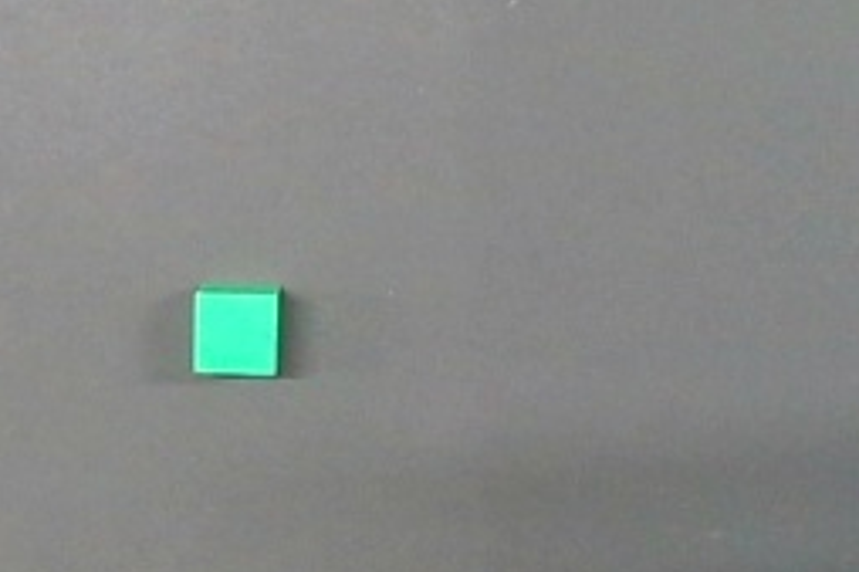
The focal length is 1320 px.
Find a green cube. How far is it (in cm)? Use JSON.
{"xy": [235, 316], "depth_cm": 55.8}
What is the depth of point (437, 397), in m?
0.592
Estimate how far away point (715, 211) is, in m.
0.574
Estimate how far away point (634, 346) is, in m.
0.585
